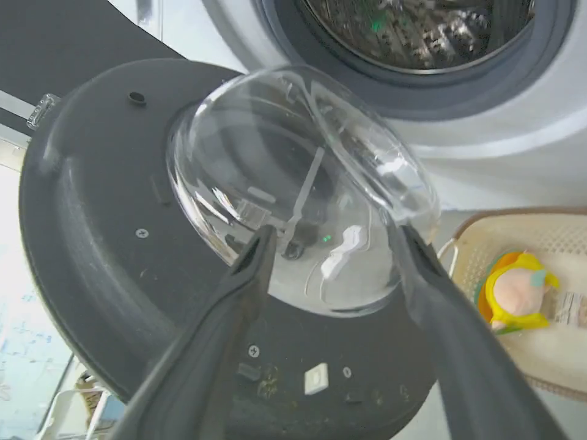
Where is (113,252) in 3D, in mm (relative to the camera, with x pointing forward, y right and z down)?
(201, -113, 20)

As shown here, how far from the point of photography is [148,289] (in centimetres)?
19.7

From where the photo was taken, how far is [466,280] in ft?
1.77

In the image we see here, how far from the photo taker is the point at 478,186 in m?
0.48

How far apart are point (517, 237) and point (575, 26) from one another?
33.3cm

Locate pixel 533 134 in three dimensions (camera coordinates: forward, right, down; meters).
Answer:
(0.333, 0.296, -0.106)

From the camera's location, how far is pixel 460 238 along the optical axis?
514mm

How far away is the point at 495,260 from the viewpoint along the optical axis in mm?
527

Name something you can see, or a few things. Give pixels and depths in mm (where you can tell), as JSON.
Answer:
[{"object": "yellow-orange toy", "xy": [516, 290], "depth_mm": 445}, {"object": "bulging glass bowl", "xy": [299, 183]}]

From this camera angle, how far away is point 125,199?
0.22 m

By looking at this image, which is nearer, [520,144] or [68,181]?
[68,181]

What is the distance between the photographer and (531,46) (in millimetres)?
252

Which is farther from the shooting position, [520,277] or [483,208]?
[483,208]

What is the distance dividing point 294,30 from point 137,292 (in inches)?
16.15

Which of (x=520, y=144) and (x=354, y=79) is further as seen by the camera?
(x=354, y=79)

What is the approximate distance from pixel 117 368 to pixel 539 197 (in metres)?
0.56

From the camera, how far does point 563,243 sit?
40.3 centimetres

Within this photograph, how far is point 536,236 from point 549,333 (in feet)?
0.55
